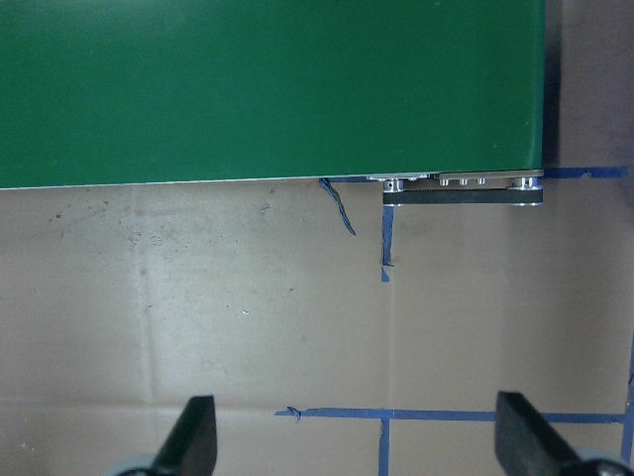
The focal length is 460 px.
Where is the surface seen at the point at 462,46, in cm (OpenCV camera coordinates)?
(10.7, -14.4, 34.2)

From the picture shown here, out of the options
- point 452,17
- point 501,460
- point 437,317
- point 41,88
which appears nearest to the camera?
point 501,460

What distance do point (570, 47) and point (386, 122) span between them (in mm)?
186

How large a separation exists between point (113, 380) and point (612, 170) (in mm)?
531

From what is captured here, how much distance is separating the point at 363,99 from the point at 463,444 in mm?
356

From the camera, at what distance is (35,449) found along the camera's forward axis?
0.510 metres

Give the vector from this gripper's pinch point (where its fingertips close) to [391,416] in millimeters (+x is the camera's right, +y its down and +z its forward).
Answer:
(63, 122, 309)

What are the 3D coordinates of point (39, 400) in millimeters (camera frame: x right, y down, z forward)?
(-304, 175, 499)

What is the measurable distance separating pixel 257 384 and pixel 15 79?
1.154 ft

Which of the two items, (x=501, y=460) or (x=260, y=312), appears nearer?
(x=501, y=460)

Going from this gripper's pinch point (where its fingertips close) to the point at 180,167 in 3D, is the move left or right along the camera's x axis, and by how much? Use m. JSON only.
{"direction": "left", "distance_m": 0.123}

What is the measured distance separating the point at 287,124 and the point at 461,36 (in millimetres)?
145

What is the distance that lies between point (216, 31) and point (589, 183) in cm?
34.7

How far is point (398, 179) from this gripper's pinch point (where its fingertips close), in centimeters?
24.6

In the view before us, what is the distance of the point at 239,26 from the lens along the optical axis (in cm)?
35.2

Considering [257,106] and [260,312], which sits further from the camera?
[260,312]

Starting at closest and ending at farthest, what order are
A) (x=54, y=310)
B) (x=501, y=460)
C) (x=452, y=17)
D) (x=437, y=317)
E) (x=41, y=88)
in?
(x=501, y=460)
(x=452, y=17)
(x=41, y=88)
(x=437, y=317)
(x=54, y=310)

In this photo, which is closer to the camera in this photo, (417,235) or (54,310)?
(417,235)

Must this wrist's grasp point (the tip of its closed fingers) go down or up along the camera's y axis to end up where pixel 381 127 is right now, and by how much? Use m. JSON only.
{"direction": "up", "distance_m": 0.144}

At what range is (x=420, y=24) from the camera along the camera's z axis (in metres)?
0.341

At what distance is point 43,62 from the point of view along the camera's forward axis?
1.219 feet

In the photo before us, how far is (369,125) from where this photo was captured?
0.355 m

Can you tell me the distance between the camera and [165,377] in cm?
48.2

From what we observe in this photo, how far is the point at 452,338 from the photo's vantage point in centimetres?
45.0

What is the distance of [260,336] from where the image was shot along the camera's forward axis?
0.466 metres

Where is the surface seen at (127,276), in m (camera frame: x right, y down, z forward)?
(-0.193, 0.037, 0.466)

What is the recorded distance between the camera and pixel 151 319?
0.472 m
